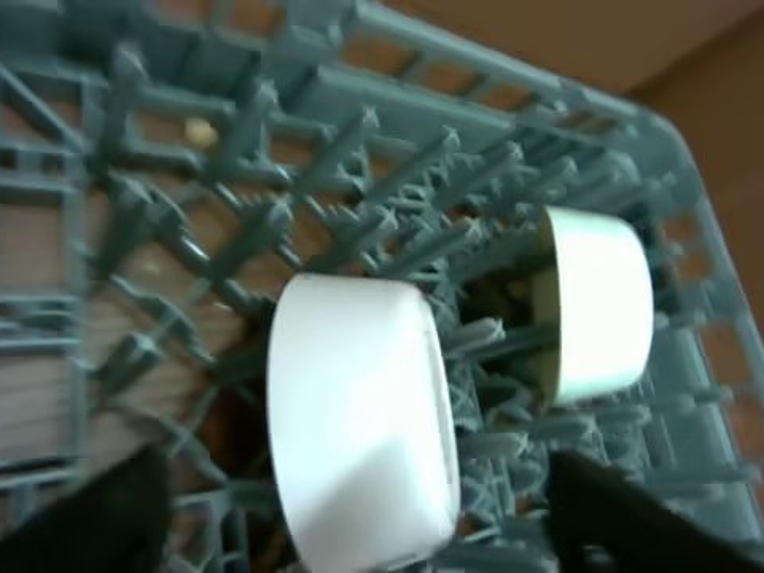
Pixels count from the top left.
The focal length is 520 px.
i need the depth for the grey dish rack at pixel <551, 152>
(Unit: millimetres) Answer in a sentence.
The grey dish rack at pixel <551, 152> sits about 405 millimeters away.
What's the distance from my viewpoint to the small white cup at pixel <360, 430> (millimetres)? Tell me briefly.
Roughly 158 millimeters.
Figure out whether the grey dish rack at pixel <551, 152> lies left or right of the hand. Answer in a sentence.
I'm going with right.
